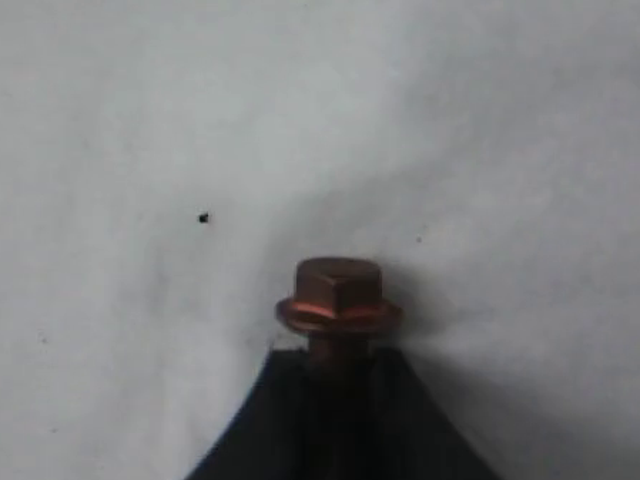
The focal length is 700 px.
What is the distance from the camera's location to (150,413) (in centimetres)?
12.5

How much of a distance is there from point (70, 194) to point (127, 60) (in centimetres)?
2.7

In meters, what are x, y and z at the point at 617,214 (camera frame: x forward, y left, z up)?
(0.095, -0.041, 0.004)

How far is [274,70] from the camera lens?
0.365ft

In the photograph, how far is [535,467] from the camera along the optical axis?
102 mm

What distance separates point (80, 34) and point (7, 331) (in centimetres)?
5.8

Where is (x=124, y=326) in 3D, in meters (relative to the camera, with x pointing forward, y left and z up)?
(0.126, 0.035, -0.015)

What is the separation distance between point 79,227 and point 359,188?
0.178 feet

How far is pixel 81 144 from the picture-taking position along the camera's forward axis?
0.414 feet

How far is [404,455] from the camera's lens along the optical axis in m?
0.08

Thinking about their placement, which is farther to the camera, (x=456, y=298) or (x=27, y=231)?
(x=27, y=231)

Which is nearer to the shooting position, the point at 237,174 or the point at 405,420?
the point at 405,420

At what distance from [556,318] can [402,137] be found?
0.113 ft

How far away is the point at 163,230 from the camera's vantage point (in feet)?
0.40

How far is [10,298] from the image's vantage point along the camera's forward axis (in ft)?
0.44

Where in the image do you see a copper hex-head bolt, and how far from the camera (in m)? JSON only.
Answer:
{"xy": [335, 296], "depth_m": 0.097}

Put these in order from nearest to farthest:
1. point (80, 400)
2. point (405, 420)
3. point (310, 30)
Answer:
1. point (405, 420)
2. point (310, 30)
3. point (80, 400)

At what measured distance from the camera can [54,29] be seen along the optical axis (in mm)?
126
